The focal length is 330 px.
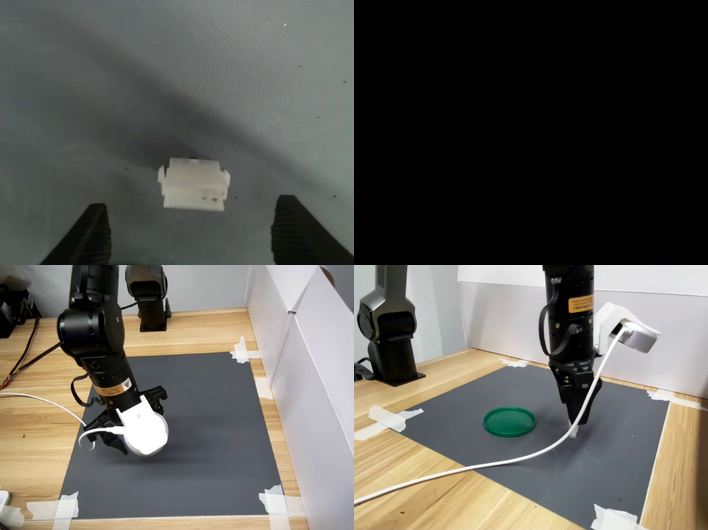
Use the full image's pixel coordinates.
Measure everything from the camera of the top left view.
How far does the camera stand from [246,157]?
14.9 cm

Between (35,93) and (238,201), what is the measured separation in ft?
0.333

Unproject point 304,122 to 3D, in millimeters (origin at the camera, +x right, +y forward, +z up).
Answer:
(54, 143, 4)

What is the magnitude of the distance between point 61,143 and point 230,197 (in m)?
0.081

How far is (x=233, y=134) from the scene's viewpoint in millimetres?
146

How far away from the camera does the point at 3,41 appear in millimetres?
136

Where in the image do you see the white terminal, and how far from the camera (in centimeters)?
[194, 185], 12.9 centimeters

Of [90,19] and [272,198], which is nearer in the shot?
[90,19]

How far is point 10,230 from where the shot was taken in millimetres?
166

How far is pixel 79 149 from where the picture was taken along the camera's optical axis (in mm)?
151

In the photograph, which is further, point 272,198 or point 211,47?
point 272,198

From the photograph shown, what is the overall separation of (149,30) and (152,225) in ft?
0.295

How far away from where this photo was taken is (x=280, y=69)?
0.136 meters

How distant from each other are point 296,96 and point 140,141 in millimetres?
69

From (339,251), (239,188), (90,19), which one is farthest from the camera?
(239,188)

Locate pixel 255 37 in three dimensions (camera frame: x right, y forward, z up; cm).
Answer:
(3.1, 13.2, 3.7)

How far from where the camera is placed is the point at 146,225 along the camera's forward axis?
163mm

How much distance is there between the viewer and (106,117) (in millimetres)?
145
